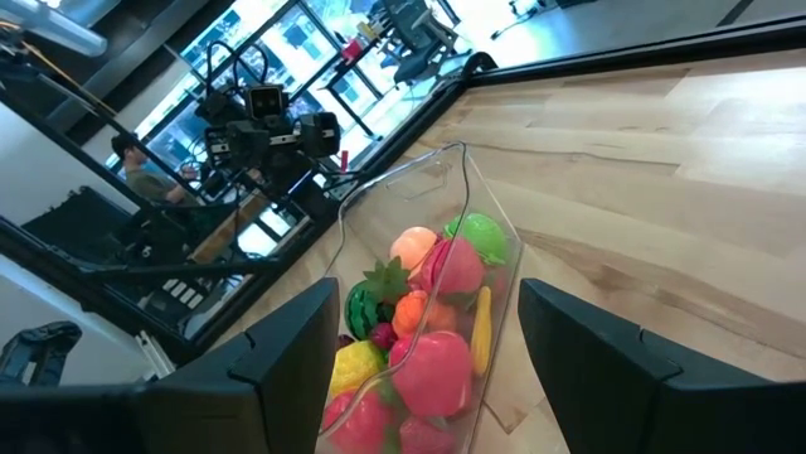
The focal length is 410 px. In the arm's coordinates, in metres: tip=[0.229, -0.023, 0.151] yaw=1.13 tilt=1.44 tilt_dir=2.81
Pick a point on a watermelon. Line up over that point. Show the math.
Watermelon: pixel (368, 313)
Spot straight below the gripper: below the image
Offset right in the image: about -0.130 m
Offset up in the image: about 0.165 m
Image right, in the arm's axes = (cos(yaw), sin(yaw)) = (cos(1.13), sin(1.13)) = (0.427, 0.904)
Image up, in the arm's axes = (-sin(yaw), cos(yaw)) = (-0.904, 0.427)
Move = offset right * image right + offset up * image up = -0.130 * (0.427, 0.904) + 0.165 * (-0.904, 0.427) = (-0.205, -0.047) m
Goal = tip + move = (0.229, -0.023) + (-0.205, -0.047) = (0.024, -0.070) m
Length of the move = sqrt((-0.205)^2 + (-0.047)^2) = 0.210 m
Lined up before moving (within 0.02 m)? 0.210 >= 0.02, so no
